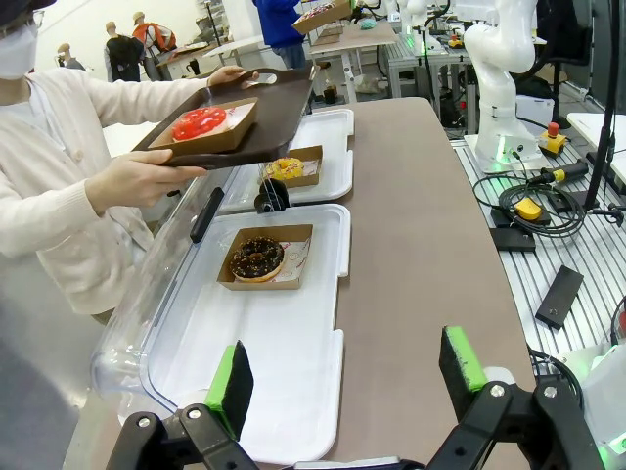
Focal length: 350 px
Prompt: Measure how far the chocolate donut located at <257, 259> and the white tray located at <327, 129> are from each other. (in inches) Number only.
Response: 20.6

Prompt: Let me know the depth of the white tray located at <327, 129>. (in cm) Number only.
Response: 95.1

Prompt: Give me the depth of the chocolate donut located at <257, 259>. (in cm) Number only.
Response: 57.5

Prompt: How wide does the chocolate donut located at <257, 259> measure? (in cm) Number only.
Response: 8.8

